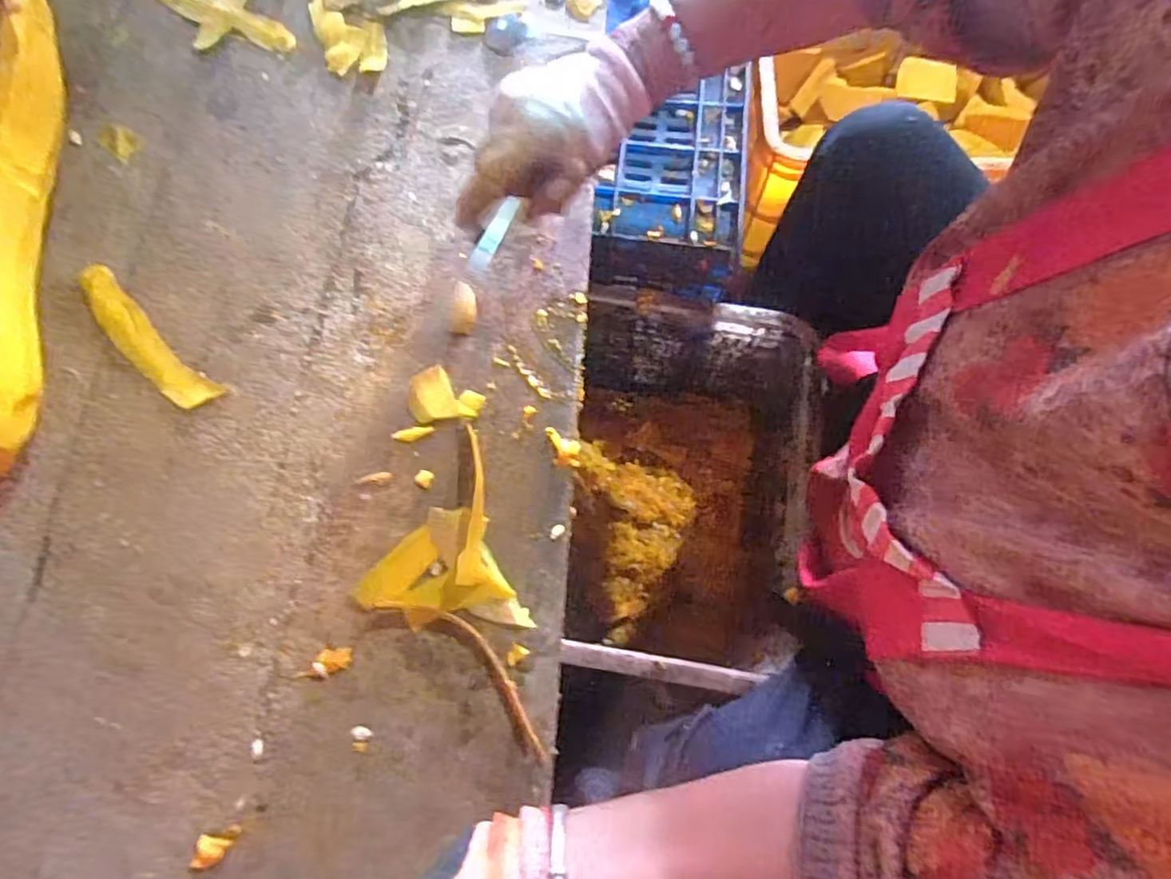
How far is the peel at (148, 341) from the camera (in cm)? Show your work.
Endpoints: (79, 274), (204, 403)
Physical size ≈ 13.5 cm
Apparent size = √((204 - 79)² + (403 - 274)²) = 180 px
Focal length ≈ 620 px
Distance = focal length × physical size / apparent size = 620 × 13.5 / 180 = 46.5 cm
